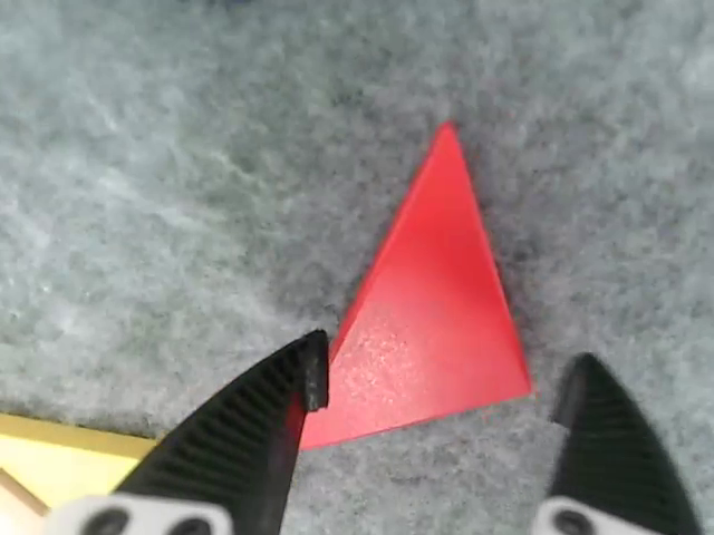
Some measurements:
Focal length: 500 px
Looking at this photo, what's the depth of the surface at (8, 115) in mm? Approximately 117 mm
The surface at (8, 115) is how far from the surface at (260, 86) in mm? Approximately 61 mm
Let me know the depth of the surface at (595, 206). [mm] Approximately 114 mm
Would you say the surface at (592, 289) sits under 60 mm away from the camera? Nope
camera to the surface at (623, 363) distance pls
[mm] Approximately 128 mm
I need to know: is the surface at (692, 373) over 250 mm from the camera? Nope
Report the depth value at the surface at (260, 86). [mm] Approximately 110 mm
